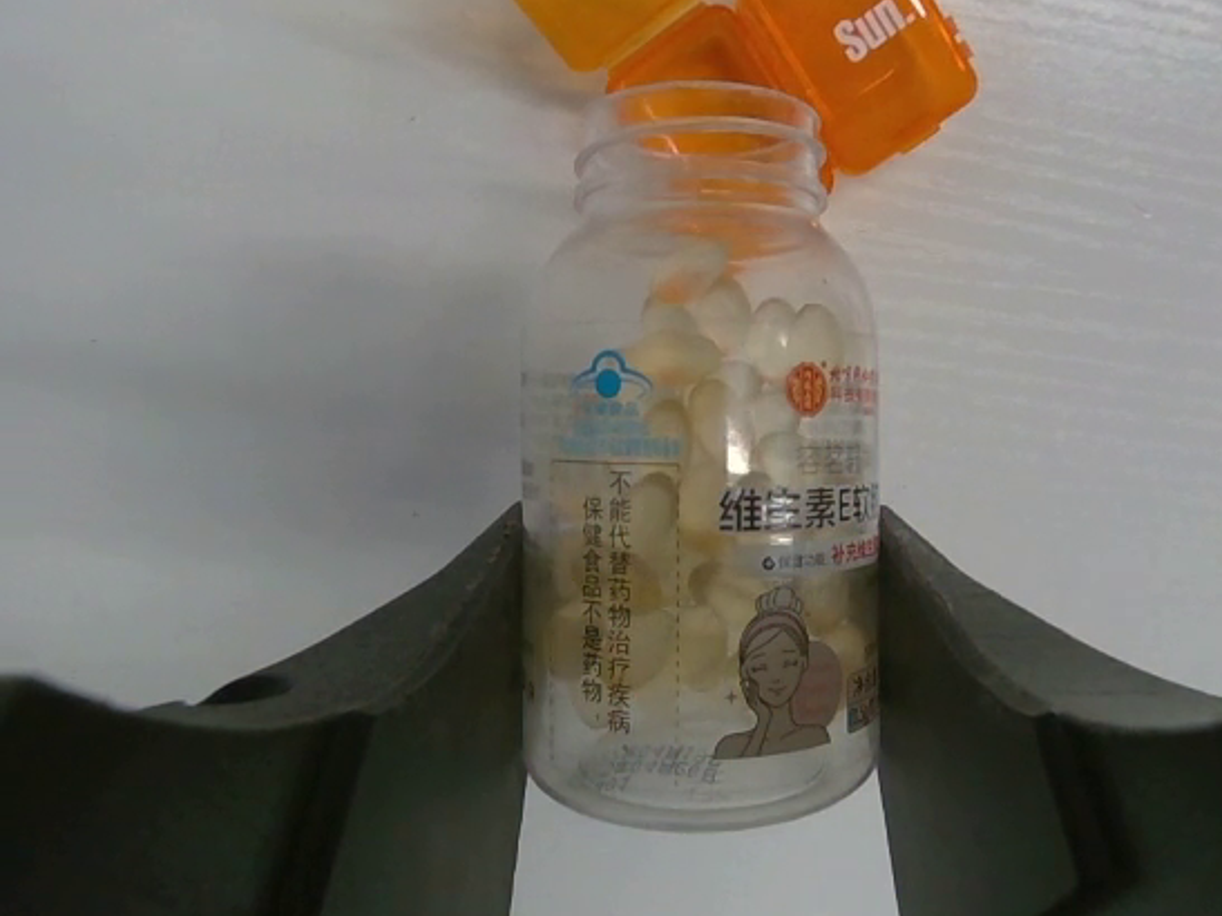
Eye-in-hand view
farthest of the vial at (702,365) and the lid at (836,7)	lid
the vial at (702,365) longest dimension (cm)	9.4
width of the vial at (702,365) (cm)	4.8
